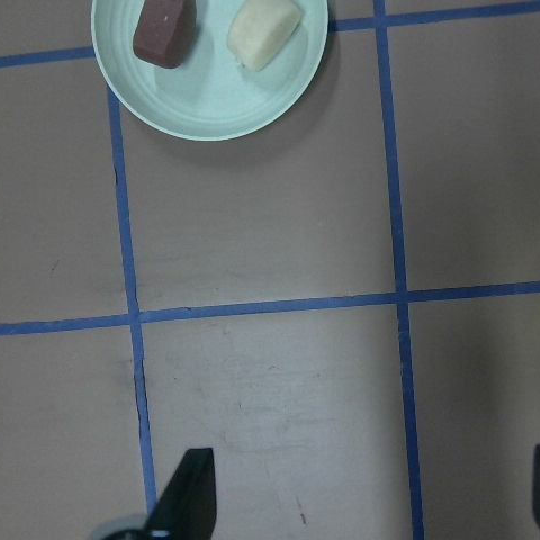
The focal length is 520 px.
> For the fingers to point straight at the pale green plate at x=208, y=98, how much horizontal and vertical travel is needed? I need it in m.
Left by 0.119m; up by 0.177m
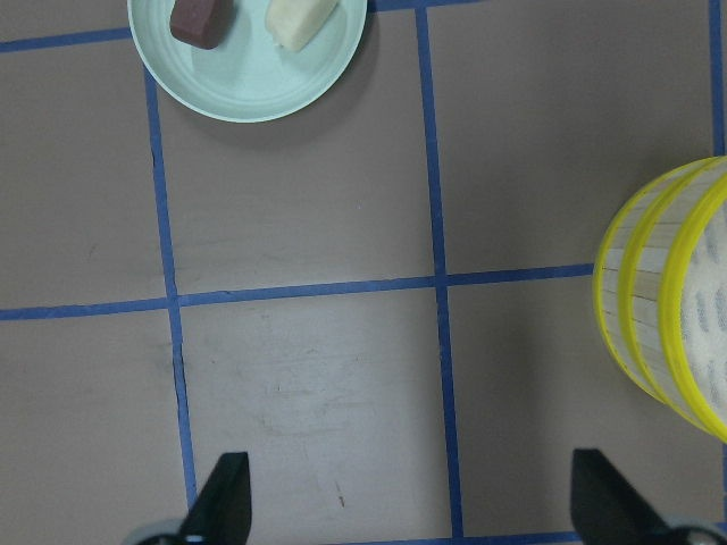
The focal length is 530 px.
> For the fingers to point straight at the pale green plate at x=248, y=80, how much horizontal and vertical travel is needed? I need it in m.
Left by 0.115m; up by 0.194m
